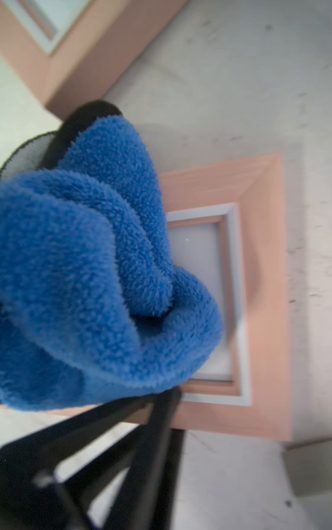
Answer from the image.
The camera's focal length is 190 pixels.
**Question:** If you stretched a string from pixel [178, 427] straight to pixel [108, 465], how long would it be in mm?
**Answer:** 42 millimeters

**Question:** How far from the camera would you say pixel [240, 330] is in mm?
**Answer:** 104 millimeters

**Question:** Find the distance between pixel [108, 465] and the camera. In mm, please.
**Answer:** 95 millimeters

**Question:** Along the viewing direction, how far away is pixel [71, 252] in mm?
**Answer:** 54 millimeters

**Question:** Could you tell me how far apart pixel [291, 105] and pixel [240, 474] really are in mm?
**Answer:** 226 millimeters

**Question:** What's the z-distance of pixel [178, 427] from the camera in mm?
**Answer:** 119 millimeters

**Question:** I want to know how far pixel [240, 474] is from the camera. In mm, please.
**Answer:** 129 millimeters

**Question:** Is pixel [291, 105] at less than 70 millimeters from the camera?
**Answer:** No

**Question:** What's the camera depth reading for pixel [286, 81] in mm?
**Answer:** 86 millimeters

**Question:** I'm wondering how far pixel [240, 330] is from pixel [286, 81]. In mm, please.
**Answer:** 125 millimeters

